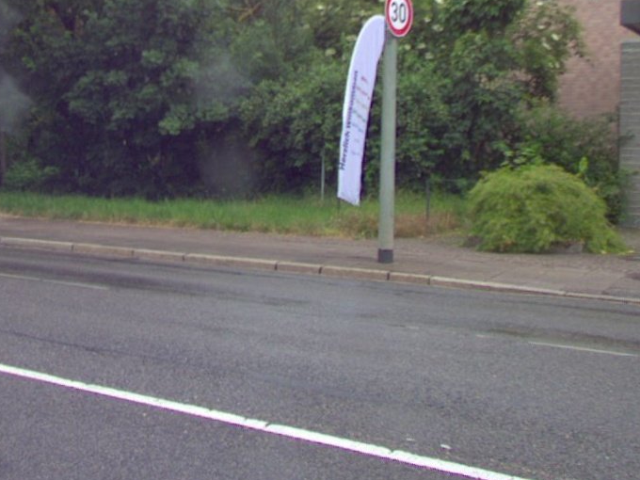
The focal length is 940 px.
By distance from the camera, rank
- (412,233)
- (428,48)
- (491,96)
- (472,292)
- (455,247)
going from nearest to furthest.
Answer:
1. (472,292)
2. (455,247)
3. (412,233)
4. (491,96)
5. (428,48)

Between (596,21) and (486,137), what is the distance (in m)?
6.51

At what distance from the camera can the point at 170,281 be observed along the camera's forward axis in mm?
10787

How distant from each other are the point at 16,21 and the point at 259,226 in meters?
8.37

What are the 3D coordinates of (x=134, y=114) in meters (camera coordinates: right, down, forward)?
(-3.78, -2.48, 19.14)

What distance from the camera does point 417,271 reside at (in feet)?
39.6

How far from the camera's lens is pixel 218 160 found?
867 inches

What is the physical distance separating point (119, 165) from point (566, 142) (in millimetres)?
8795

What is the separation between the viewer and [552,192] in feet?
46.6

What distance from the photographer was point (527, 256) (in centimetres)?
1367

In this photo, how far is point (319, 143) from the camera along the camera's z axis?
60.7ft

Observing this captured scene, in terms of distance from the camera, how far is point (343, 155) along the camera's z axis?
15.9 metres

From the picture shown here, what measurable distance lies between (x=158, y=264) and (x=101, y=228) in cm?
435

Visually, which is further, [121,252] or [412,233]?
[412,233]

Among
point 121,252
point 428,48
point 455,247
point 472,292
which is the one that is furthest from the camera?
point 428,48

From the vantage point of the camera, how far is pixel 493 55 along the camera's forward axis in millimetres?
18362

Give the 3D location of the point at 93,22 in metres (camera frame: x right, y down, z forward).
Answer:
(-4.60, -4.36, 18.85)

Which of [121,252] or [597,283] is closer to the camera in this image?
[597,283]

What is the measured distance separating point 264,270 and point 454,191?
7.32 metres

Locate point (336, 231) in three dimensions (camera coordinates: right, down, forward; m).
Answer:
(0.22, -0.15, 15.74)

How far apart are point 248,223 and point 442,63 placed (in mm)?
6248

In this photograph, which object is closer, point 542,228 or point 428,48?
point 542,228

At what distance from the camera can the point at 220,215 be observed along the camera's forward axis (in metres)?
16.9
